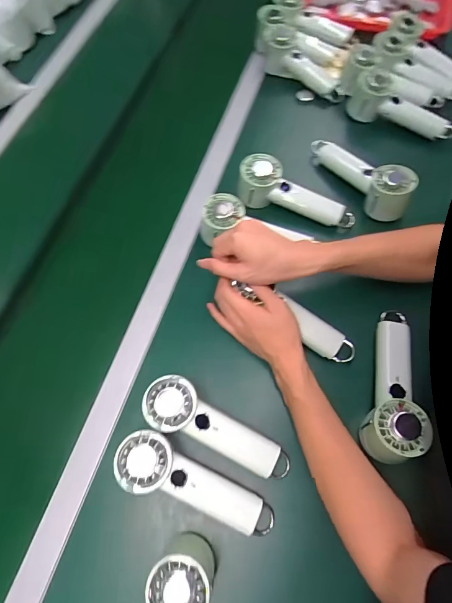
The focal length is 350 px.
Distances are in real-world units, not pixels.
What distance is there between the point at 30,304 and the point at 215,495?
1.605 feet

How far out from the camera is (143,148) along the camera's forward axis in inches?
62.84

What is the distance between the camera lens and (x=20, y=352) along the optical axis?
2.192ft

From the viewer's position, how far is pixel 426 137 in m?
0.643

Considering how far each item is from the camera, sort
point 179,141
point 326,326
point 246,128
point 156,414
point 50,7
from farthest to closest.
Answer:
point 179,141
point 50,7
point 246,128
point 326,326
point 156,414

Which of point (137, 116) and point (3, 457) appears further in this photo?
point (137, 116)

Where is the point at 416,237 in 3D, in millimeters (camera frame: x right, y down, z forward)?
(252, -85, 460)

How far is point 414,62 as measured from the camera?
2.251 ft

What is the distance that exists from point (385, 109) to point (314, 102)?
0.143 metres

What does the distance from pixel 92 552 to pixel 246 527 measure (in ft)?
1.206

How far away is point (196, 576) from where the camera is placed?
1.144ft

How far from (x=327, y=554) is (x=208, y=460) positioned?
180mm

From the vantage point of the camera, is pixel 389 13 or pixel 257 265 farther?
pixel 389 13

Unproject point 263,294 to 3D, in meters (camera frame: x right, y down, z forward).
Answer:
(0.049, -0.009, 0.453)

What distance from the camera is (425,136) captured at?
64.3cm

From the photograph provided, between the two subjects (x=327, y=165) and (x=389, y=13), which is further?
(x=389, y=13)

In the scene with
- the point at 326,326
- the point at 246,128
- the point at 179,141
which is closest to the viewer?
the point at 326,326

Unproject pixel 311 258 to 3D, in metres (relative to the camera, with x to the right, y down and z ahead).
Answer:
(0.107, -0.054, 0.433)

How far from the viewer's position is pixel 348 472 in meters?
0.401

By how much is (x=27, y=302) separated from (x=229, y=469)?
47.8cm

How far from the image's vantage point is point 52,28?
2.864 feet

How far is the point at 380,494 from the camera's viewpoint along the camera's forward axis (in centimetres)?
37.7

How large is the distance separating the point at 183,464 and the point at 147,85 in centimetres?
133.2
